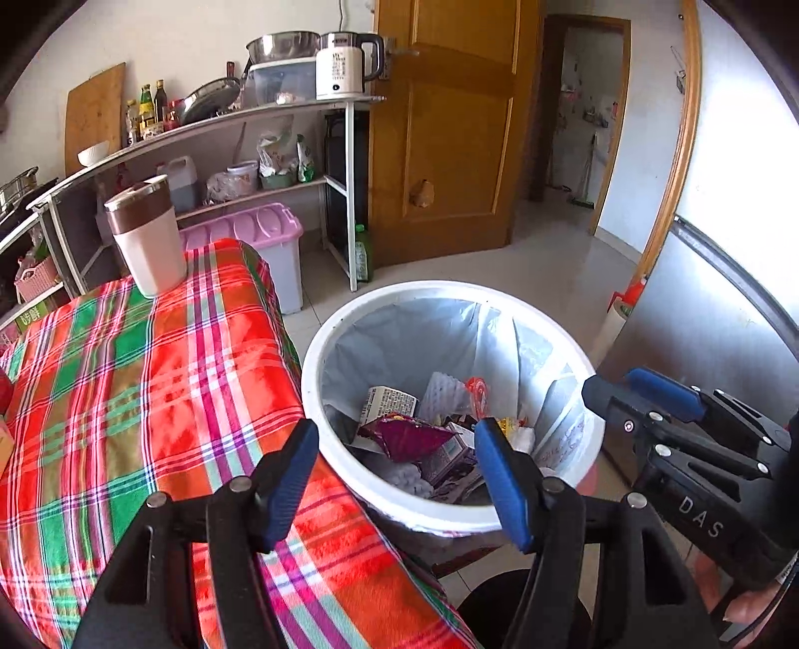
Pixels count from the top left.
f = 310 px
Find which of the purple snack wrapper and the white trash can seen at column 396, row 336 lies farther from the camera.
The white trash can
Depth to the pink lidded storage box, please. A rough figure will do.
866 mm
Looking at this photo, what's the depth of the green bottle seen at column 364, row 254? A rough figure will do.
1112 mm
